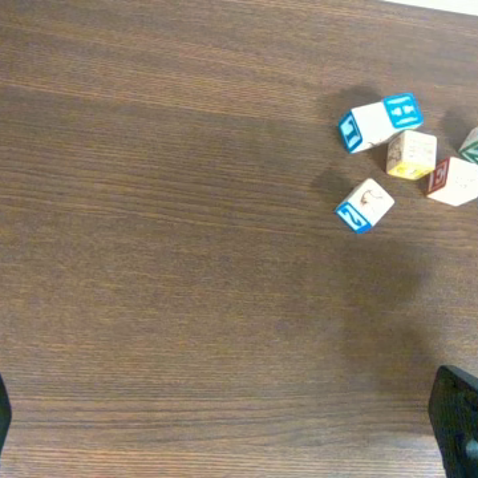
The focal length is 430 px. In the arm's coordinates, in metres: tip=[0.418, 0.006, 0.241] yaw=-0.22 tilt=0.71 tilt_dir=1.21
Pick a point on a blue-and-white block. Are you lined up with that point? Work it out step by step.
Blue-and-white block: pixel (373, 121)
Spot straight below the gripper: (181, 359)
Offset right in the picture ≈ 0.158 m
Offset up in the picture ≈ 0.200 m
Picture right, in the arm's axes = (cos(yaw), sin(yaw)) = (cos(-0.22), sin(-0.22)) = (0.976, -0.218)
Picture up, in the arm's axes = (-sin(yaw), cos(yaw)) = (0.218, 0.976)
Move = offset right × picture right + offset up × picture up = 0.158 × (0.976, -0.218) + 0.200 × (0.218, 0.976) = (0.198, 0.161) m
Target = tip + move = (0.418, 0.006) + (0.198, 0.161) = (0.616, 0.167) m
Length of the move = √(0.198² + 0.161²) = 0.255 m
Lined up (within 0.02 m)? 0.255 ≥ 0.02, so no
